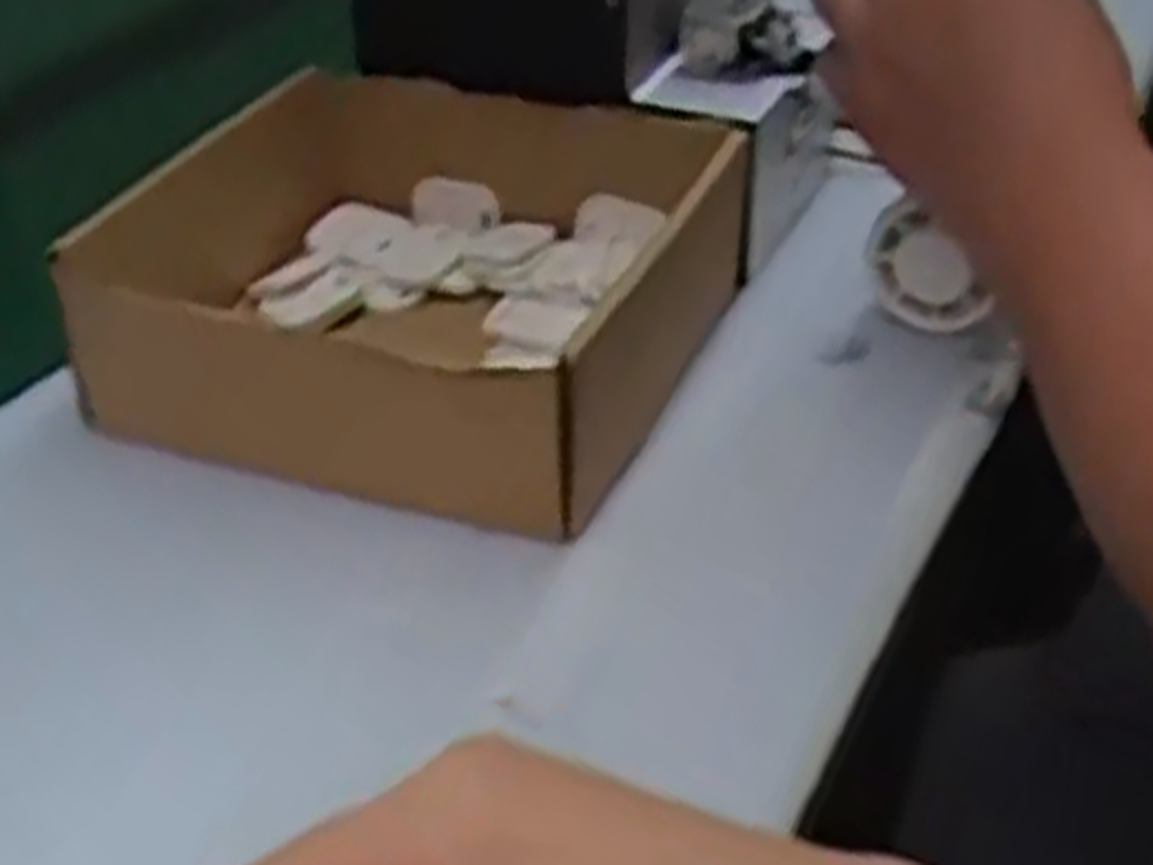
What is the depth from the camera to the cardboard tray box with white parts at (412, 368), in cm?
60.7
